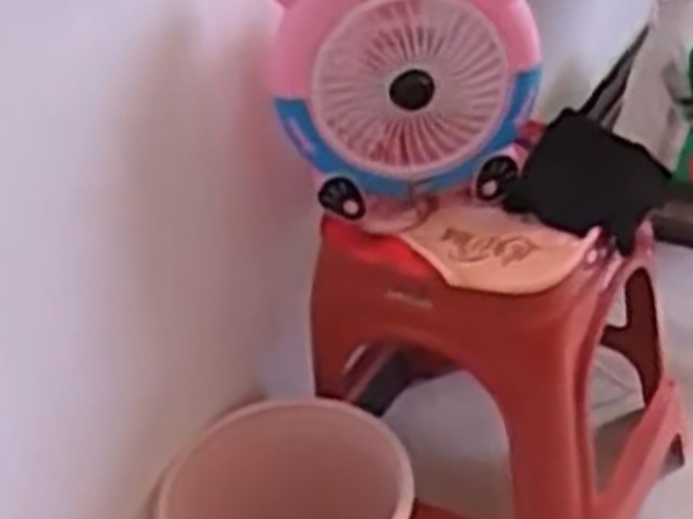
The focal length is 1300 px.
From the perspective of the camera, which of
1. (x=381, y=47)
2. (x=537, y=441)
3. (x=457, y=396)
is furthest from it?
(x=457, y=396)

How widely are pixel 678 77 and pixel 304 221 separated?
0.767 metres

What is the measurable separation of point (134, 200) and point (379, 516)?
428mm

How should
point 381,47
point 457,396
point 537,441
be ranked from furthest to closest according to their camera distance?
1. point 457,396
2. point 537,441
3. point 381,47

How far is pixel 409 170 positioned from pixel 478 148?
6.8 cm

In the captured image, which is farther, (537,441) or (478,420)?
(478,420)

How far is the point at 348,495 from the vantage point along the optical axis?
1.381 m

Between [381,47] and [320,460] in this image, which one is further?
[320,460]

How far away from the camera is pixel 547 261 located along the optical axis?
119.0 cm

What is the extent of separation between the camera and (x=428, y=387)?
1740mm

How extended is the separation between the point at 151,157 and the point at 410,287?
0.277m

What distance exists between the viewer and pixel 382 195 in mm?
1259

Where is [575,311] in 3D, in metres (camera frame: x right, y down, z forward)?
(0.218, 0.049, 1.223)

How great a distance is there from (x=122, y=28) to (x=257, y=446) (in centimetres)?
46.7

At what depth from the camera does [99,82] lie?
1137mm

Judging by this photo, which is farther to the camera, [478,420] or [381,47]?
[478,420]

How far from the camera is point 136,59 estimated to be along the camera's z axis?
3.758 ft

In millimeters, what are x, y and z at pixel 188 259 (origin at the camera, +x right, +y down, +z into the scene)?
(-161, 0, 1347)

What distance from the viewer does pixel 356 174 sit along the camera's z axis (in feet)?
4.121

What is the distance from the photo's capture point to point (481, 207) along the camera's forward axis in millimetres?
1239

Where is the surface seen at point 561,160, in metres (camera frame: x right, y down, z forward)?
(0.228, -0.105, 1.363)

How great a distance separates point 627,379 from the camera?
166.3 cm

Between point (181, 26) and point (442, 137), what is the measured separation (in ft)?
0.859
